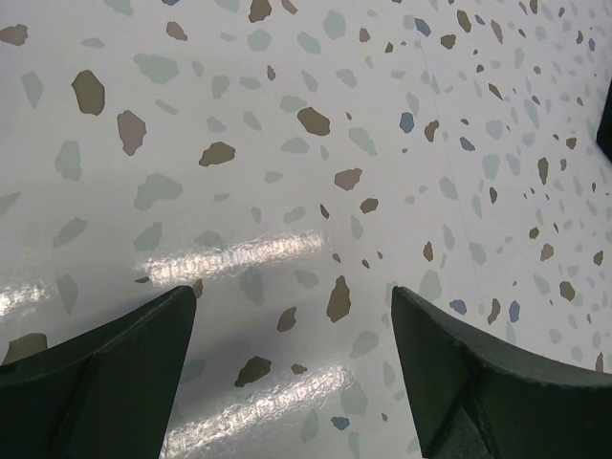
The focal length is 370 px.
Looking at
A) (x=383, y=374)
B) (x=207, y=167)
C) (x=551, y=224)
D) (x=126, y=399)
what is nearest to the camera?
(x=126, y=399)

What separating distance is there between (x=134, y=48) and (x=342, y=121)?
116 mm

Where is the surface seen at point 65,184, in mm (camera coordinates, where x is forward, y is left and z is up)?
(154, 103, 20)

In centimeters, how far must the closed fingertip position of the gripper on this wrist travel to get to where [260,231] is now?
5.2

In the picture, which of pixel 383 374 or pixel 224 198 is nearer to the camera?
pixel 224 198

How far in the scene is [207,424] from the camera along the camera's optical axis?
0.17m

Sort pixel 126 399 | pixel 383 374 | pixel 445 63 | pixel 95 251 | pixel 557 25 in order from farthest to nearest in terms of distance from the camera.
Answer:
1. pixel 557 25
2. pixel 445 63
3. pixel 383 374
4. pixel 95 251
5. pixel 126 399

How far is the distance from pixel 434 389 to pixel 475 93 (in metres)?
0.26

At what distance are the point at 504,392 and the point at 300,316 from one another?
0.448 feet

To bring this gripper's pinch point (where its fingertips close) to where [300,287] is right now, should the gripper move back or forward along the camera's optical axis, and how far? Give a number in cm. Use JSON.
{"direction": "forward", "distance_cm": 4.7}

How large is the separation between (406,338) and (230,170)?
117mm

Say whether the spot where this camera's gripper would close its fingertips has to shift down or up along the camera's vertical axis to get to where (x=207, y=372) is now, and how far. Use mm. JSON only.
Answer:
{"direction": "down", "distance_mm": 39}

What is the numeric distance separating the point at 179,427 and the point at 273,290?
0.07m

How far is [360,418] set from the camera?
0.20m

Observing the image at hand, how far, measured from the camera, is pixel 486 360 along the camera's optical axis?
7.5 centimetres

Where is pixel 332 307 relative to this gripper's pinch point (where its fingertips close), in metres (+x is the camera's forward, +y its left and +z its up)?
(0.054, -0.019, -0.016)

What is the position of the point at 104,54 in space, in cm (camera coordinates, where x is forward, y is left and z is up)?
(16.8, 9.5, 8.2)

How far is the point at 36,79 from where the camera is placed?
0.15m

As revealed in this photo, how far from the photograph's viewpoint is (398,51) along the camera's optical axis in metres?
0.25

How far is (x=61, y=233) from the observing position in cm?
15.1

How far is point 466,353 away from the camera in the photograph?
81 mm

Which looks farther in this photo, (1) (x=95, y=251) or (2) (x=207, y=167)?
(2) (x=207, y=167)

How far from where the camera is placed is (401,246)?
23.0 centimetres

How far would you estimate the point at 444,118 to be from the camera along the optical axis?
265 millimetres

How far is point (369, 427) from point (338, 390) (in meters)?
0.03

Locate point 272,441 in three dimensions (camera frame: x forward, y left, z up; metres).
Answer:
(0.177, 0.019, -0.100)
